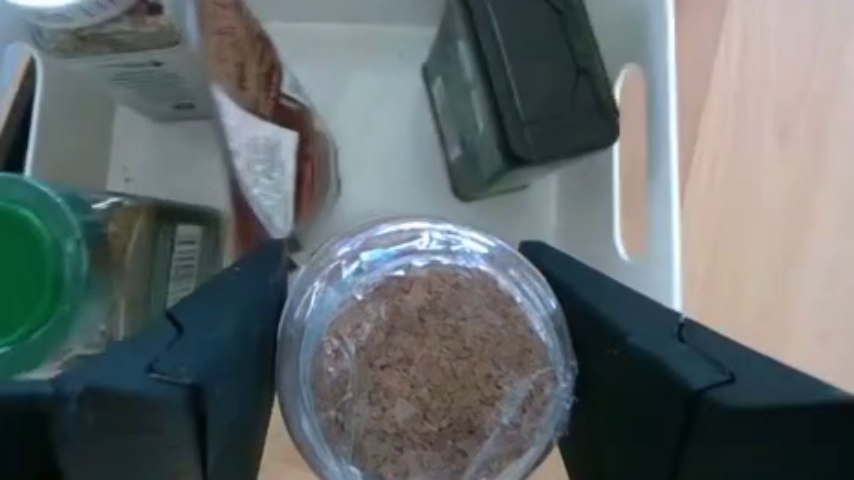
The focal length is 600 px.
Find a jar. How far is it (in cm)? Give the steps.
Position in the image: (427, 367)
Edge pixels: (279, 351), (570, 351)
Apparent span = 570 - 279 = 291 px
Physical span ≈ 3.8 cm
Distance = focal length · physical span / apparent span = 600 · 3.8 / 291 = 7.8 cm
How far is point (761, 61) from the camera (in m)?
0.235
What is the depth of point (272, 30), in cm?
24.7
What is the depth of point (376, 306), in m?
0.073
